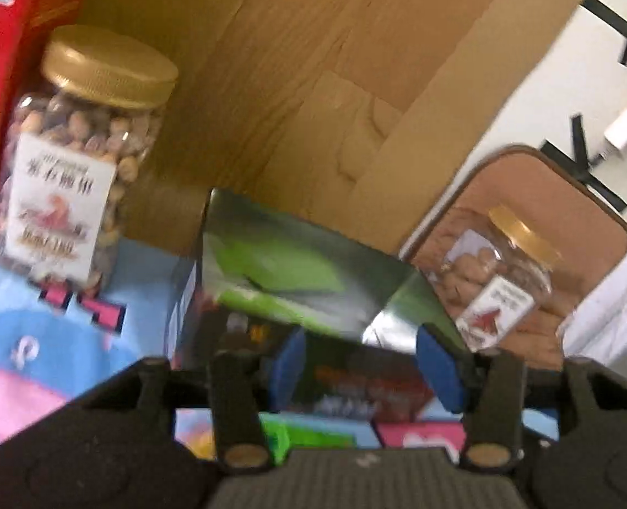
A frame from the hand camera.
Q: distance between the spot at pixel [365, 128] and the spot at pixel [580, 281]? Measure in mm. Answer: ~429 mm
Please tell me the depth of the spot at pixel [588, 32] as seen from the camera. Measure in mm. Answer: ~308 mm
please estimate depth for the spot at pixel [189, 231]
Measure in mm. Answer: ~352 mm
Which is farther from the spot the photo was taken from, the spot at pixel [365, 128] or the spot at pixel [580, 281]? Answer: the spot at pixel [580, 281]
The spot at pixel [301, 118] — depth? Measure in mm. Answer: ~344 mm
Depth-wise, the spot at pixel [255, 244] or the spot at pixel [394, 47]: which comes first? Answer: the spot at pixel [255, 244]
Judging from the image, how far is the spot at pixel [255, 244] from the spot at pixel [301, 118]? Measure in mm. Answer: ~143 mm
